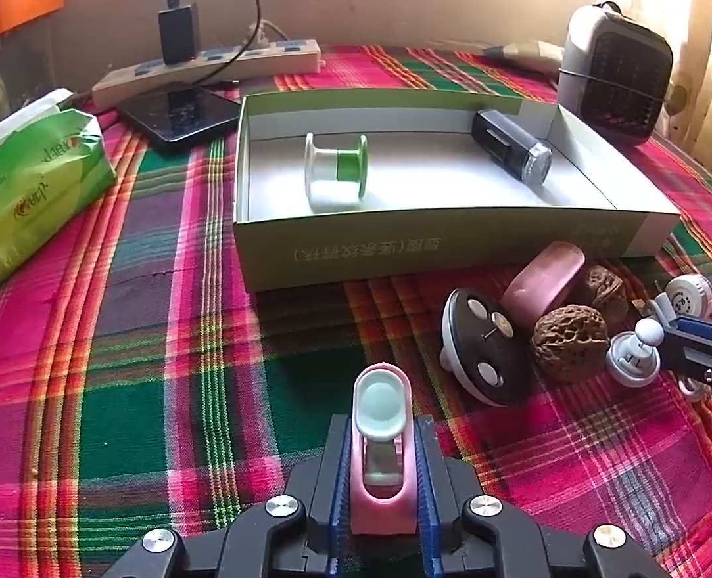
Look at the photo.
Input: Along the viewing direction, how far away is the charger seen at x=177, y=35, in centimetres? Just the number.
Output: 34
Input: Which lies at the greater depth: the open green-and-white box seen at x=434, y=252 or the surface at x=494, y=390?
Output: open green-and-white box seen at x=434, y=252
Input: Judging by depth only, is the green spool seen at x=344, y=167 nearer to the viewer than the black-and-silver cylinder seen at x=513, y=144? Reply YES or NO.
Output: YES.
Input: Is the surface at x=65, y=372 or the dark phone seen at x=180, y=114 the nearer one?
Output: surface at x=65, y=372
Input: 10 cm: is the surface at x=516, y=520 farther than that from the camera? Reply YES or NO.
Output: NO.
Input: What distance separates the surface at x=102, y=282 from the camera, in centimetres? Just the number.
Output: 17
